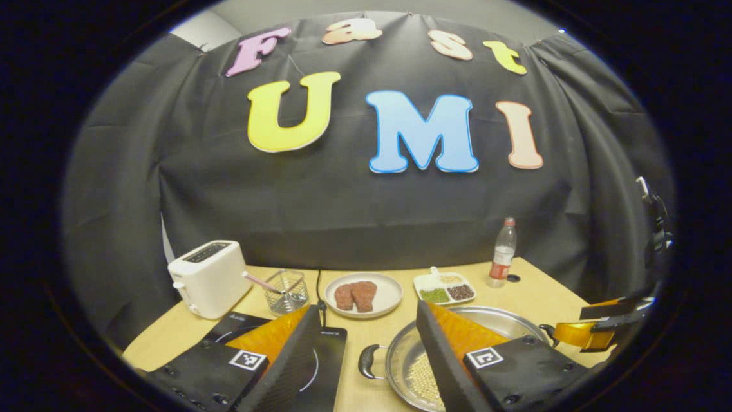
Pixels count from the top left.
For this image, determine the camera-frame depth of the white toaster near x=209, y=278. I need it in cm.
37.1 cm
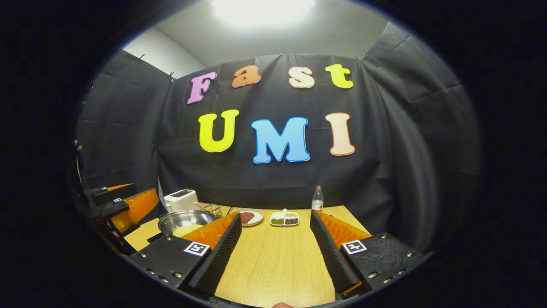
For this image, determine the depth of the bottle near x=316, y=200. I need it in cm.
64.3 cm
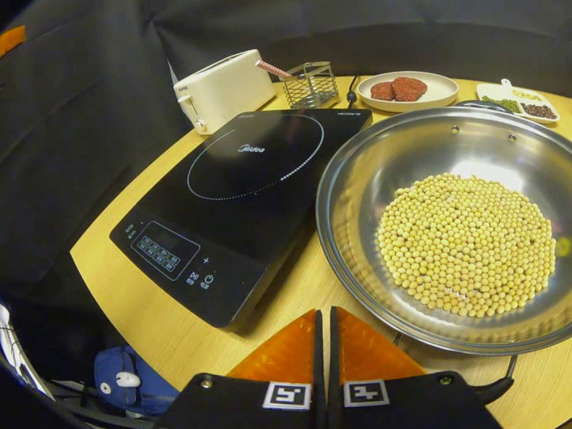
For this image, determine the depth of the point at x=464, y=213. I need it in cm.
19.2 cm
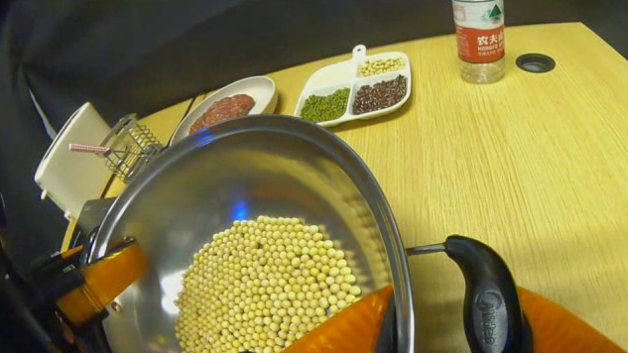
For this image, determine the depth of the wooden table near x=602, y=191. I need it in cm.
17.5 cm
